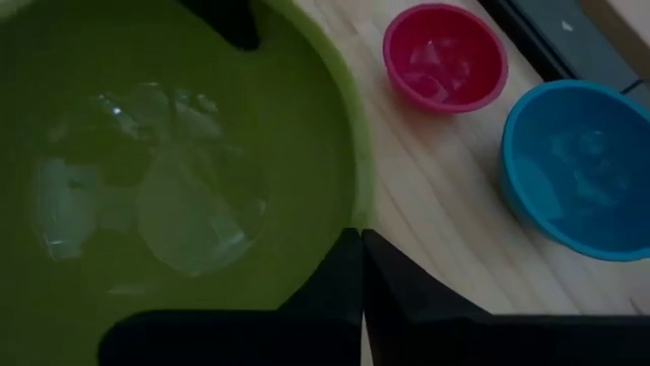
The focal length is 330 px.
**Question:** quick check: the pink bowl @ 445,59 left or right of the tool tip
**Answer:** right

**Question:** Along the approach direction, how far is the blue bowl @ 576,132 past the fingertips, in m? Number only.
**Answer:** 0.212

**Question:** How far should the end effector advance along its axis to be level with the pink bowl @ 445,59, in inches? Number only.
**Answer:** 10.5

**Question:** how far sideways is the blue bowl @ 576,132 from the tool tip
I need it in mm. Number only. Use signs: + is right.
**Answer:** 227

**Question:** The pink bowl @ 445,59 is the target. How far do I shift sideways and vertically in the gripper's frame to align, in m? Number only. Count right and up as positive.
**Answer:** [0.112, 0.058]

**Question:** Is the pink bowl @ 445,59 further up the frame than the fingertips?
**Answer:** yes

